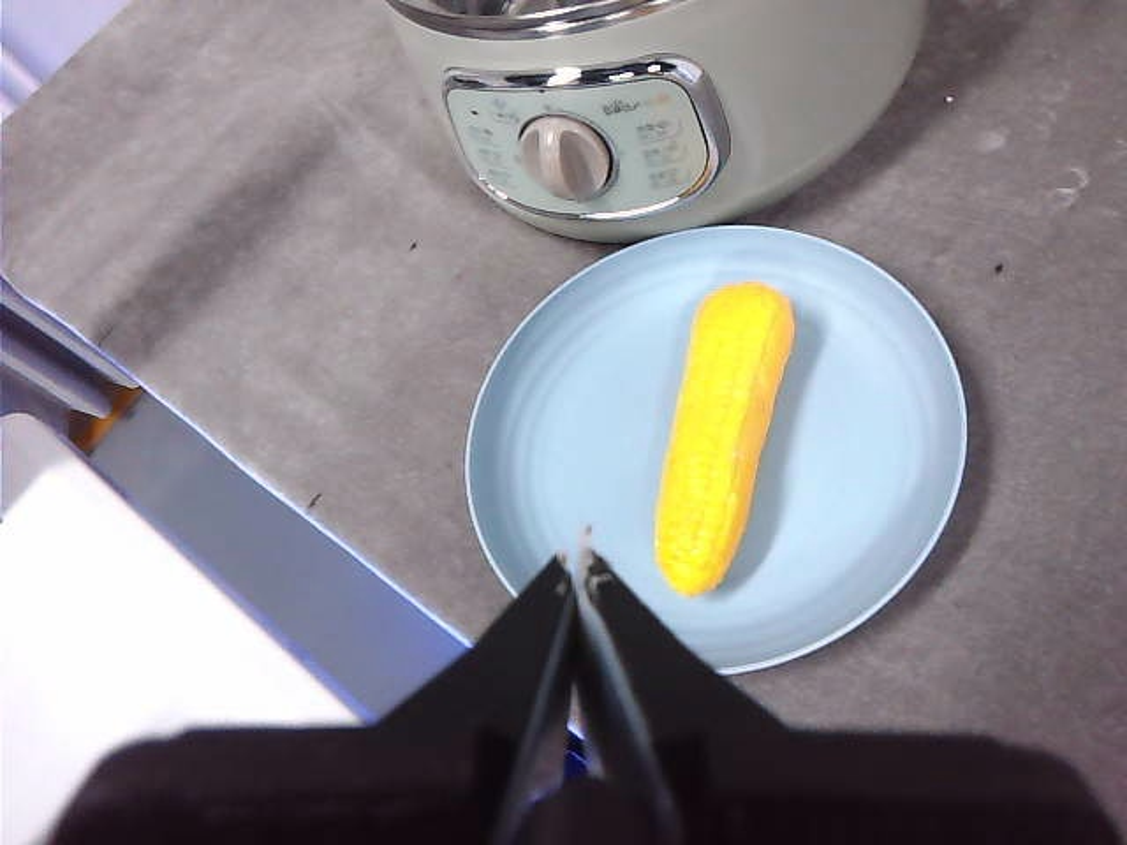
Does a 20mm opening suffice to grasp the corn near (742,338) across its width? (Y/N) N.
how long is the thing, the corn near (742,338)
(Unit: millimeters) 129mm.
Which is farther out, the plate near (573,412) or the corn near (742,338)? The plate.
